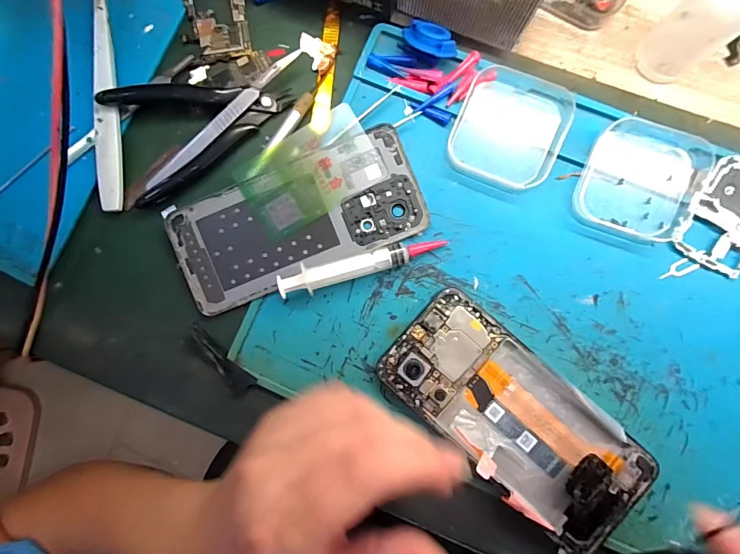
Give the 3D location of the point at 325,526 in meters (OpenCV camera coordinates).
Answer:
(-0.017, 0.090, 0.142)

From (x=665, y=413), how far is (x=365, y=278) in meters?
0.195

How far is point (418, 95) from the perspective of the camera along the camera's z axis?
248 mm

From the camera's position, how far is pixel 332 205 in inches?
9.57

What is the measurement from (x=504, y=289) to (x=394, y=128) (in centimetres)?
12.2

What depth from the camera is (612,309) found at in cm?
24.4

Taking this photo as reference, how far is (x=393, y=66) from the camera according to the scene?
248mm

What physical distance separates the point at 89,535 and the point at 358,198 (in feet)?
0.882

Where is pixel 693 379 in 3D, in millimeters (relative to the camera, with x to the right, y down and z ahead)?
(192, 60, 241)

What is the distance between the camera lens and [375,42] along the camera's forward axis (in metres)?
0.251

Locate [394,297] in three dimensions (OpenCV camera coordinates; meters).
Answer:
(0.015, 0.013, 0.247)

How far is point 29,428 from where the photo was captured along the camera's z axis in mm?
971

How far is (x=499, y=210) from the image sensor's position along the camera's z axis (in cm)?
24.7

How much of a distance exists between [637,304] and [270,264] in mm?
228

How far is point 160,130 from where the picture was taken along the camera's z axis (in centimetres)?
25.8

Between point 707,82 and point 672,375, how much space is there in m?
0.189

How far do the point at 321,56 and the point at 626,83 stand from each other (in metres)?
0.200

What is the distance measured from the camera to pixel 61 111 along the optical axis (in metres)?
0.193
